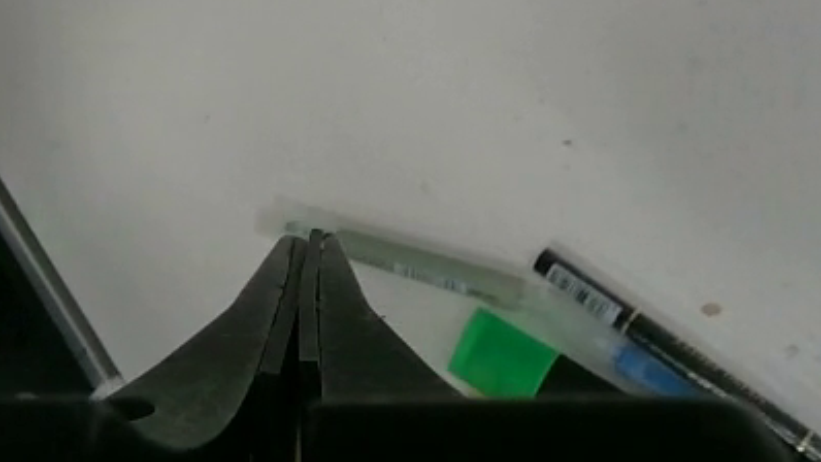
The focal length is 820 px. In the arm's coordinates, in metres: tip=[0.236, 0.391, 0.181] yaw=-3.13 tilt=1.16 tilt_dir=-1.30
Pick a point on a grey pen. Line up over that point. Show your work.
Grey pen: pixel (430, 258)
Spot straight below the gripper: (552, 283)
Error right in the image ≈ -0.045 m
Error up in the image ≈ 0.010 m
Image right, in the arm's axes = (cos(yaw), sin(yaw)) = (cos(-3.13), sin(-3.13)) = (-1.000, -0.012)
Image up, in the arm's axes = (-sin(yaw), cos(yaw)) = (0.012, -1.000)
Move = error right · image right + error up · image up = -0.045 · (-1.000, -0.012) + 0.010 · (0.012, -1.000) = (0.045, -0.009) m
Goal = tip + move = (0.236, 0.391) + (0.045, -0.009) = (0.281, 0.382) m
Distance to move = √(0.045² + (-0.009)²) = 0.046 m
Lined up already (within 0.02 m)? 0.046 ≥ 0.02, so no
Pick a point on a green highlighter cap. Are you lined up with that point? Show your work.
Green highlighter cap: pixel (504, 351)
Spot straight below the gripper: (552, 283)
Error right in the image ≈ -0.015 m
Error up in the image ≈ -0.023 m
Image right, in the arm's axes = (cos(yaw), sin(yaw)) = (cos(-3.13), sin(-3.13)) = (-1.000, -0.012)
Image up, in the arm's axes = (-sin(yaw), cos(yaw)) = (0.012, -1.000)
Move = error right · image right + error up · image up = -0.015 · (-1.000, -0.012) + (-0.023) · (0.012, -1.000) = (0.015, 0.023) m
Goal = tip + move = (0.236, 0.391) + (0.015, 0.023) = (0.251, 0.414) m
Distance to move = √(0.015² + 0.023²) = 0.027 m
Lined up (within 0.02 m)? 0.027 ≥ 0.02, so no
